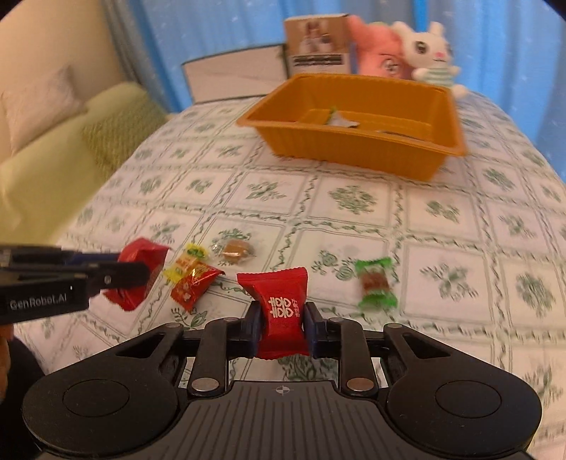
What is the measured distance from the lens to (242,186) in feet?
1.063

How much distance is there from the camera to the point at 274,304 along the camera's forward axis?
123 millimetres

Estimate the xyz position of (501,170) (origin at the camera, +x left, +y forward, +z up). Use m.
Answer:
(-0.311, 0.269, 0.106)

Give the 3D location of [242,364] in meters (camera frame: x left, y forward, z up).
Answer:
(0.029, 0.180, -0.089)

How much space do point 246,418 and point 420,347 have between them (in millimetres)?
59

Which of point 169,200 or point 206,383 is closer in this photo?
point 206,383

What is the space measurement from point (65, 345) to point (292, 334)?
27.3 centimetres

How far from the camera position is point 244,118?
0.313 meters

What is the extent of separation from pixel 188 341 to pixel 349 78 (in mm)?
448

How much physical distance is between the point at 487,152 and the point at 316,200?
0.964 ft

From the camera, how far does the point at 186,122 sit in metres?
0.526

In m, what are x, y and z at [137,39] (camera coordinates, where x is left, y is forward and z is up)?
(0.771, 0.925, 1.095)

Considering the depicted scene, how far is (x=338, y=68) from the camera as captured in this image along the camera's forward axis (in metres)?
0.471

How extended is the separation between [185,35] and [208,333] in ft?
4.455

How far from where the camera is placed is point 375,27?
40.1 centimetres

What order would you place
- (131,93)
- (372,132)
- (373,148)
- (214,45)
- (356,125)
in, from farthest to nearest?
(131,93) > (214,45) > (356,125) > (373,148) > (372,132)

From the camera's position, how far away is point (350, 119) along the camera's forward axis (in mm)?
395

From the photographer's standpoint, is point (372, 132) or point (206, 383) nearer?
point (206, 383)

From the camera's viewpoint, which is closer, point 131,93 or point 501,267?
point 501,267

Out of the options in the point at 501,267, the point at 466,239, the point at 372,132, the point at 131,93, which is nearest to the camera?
the point at 501,267

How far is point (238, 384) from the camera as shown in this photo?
57 mm

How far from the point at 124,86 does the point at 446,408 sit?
5.380 ft

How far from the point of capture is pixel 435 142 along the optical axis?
307mm
